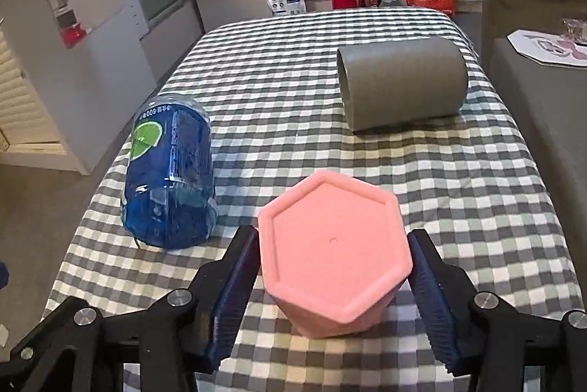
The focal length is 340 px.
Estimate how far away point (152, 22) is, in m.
1.450
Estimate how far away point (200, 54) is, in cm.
45.5
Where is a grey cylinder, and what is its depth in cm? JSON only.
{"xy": [401, 89], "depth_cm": 25.1}
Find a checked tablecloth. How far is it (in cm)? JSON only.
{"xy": [387, 174], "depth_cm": 25.1}
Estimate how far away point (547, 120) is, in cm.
58.0
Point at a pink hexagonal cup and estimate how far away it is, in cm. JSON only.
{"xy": [336, 255], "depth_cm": 9.9}
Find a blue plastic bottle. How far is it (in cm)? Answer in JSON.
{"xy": [171, 174], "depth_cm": 18.7}
